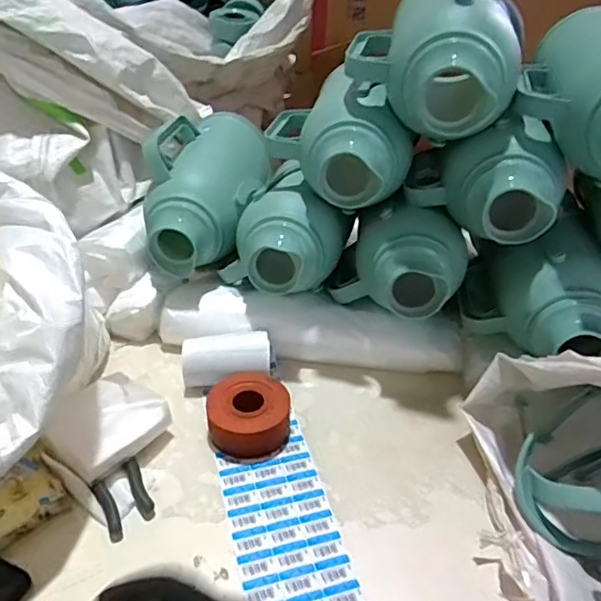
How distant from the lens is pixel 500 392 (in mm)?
652

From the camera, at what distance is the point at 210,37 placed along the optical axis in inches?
68.11

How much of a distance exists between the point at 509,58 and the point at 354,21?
2334 millimetres

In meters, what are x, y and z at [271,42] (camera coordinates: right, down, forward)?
(-0.083, -0.751, 1.640)

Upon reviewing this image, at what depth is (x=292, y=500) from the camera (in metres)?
0.603

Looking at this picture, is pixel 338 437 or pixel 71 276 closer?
pixel 71 276

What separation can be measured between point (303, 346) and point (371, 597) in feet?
1.123

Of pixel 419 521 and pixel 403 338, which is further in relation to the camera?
pixel 403 338

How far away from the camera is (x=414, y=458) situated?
66.1cm

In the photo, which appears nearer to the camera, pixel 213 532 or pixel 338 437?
pixel 213 532

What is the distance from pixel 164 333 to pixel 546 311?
1.642 feet

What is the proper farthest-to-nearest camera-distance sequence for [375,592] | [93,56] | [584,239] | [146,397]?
1. [93,56]
2. [584,239]
3. [146,397]
4. [375,592]

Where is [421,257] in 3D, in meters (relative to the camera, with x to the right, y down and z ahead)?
(0.149, -0.053, 0.691)

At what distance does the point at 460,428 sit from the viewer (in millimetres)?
699

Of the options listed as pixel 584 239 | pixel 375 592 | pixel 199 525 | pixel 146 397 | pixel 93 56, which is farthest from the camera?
pixel 93 56

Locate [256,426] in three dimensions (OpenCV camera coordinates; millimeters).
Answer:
(-51, 146, 649)

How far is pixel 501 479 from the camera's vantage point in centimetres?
60.1

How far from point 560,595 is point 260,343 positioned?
1.387 ft

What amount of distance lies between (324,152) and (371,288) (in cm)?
19.6

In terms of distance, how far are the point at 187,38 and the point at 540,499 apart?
61.52 inches

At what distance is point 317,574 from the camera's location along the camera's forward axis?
53.4cm

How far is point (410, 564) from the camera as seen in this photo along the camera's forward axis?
549 mm

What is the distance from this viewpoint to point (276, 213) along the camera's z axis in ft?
2.433
